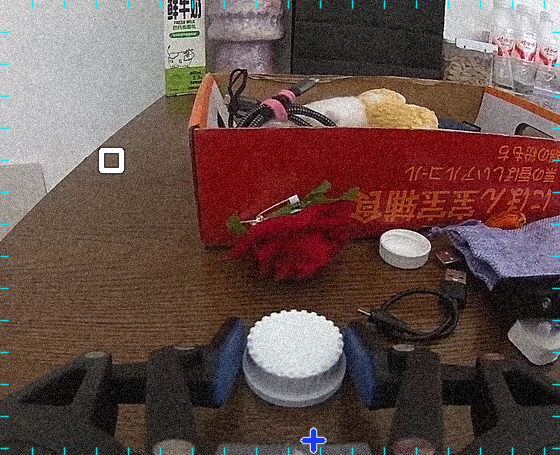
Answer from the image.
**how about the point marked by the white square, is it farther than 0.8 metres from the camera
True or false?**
false

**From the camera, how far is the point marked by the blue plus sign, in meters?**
0.130

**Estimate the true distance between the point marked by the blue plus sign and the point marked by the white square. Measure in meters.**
0.338

